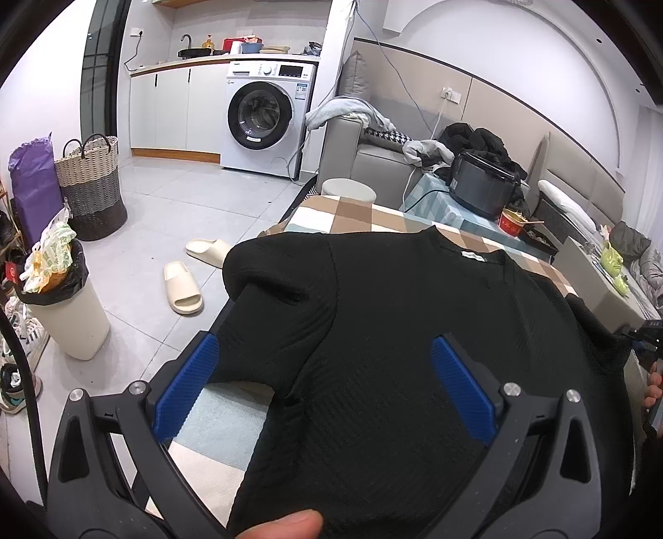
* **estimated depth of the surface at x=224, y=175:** 1.67m
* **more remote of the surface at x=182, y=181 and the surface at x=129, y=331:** the surface at x=182, y=181
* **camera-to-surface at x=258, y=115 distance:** 1.48m
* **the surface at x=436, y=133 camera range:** 1.72m
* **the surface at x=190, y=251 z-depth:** 0.97m
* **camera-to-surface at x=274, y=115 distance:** 1.45m
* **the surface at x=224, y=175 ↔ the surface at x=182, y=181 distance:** 0.31m
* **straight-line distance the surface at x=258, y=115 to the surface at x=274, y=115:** 0.12m
